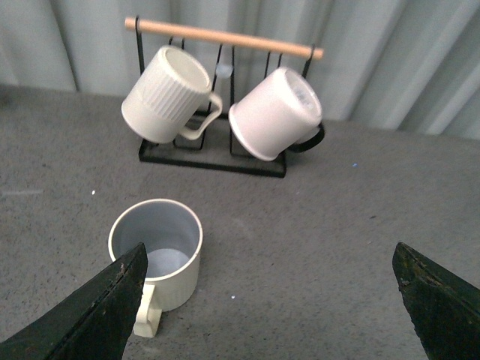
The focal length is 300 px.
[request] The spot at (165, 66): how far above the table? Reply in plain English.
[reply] It's 16.1 cm up.
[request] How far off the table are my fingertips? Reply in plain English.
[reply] The drop is 24.3 cm.
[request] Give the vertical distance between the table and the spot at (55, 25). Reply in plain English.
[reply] Its height is 11.6 cm.
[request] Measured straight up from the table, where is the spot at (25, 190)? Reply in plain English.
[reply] Its height is 0.0 cm.
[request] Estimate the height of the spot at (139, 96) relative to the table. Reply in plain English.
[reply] It's 11.9 cm up.
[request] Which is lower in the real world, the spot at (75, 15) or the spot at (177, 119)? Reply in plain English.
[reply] It's the spot at (177, 119).
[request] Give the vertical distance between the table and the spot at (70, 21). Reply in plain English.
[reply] Its height is 12.2 cm.
